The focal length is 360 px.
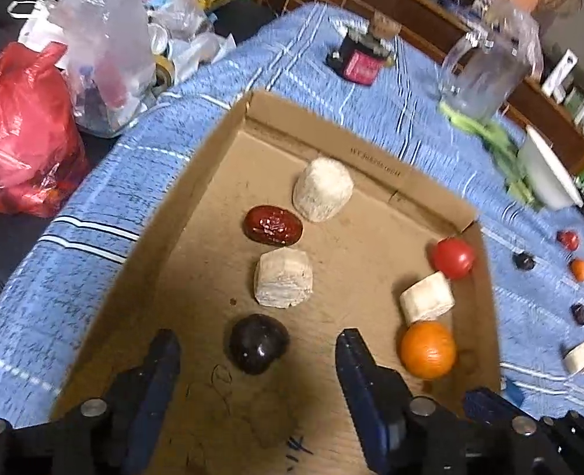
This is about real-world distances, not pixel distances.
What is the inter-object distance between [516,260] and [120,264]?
0.361 meters

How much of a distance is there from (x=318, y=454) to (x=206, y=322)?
0.084 meters

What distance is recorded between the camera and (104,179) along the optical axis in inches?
7.54

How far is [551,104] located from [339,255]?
1038 millimetres

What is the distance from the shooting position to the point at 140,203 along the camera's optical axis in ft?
0.609

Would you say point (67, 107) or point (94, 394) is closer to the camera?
point (94, 394)

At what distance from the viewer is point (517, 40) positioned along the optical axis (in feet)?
2.608

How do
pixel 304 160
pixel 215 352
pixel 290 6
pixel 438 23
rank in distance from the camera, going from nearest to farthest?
pixel 215 352 → pixel 304 160 → pixel 438 23 → pixel 290 6

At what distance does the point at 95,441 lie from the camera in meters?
0.060

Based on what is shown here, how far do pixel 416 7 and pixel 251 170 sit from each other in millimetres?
959

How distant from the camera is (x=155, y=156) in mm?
211

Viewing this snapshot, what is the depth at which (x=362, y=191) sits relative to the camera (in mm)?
268

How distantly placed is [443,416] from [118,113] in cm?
68.1

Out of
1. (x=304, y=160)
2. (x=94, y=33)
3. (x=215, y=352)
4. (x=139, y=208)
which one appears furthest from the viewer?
(x=94, y=33)

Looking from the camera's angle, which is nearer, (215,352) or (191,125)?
(215,352)

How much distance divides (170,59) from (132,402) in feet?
2.789

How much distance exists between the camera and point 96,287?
0.151 metres

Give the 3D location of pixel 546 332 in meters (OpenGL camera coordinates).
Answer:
(0.261, -0.093, -0.288)

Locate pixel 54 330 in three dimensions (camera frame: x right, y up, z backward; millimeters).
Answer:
(-105, -42, -131)

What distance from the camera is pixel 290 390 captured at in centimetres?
16.1

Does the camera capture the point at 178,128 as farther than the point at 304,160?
No

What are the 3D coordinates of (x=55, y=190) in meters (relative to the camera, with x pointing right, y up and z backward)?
(-0.373, 0.076, -0.476)

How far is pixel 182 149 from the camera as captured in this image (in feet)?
0.734
